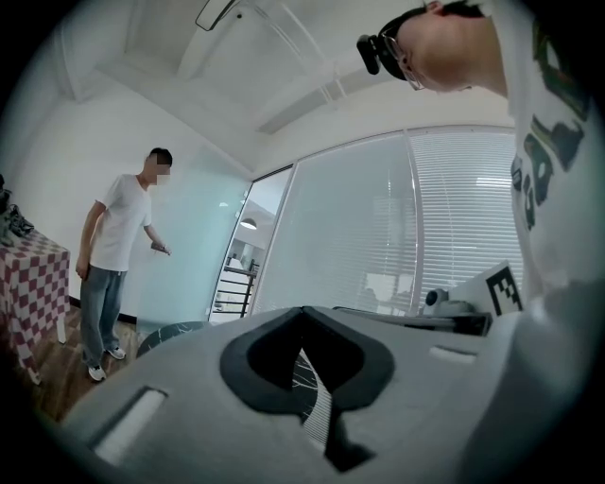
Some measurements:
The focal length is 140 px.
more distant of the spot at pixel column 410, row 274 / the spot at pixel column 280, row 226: spot at pixel column 280, row 226
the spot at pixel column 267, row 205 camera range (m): 2.52
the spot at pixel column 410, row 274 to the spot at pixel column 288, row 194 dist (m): 1.18
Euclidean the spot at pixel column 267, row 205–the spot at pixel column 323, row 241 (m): 1.87
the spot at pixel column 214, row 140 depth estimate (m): 1.55
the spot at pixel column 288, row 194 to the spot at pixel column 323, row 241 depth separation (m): 0.41
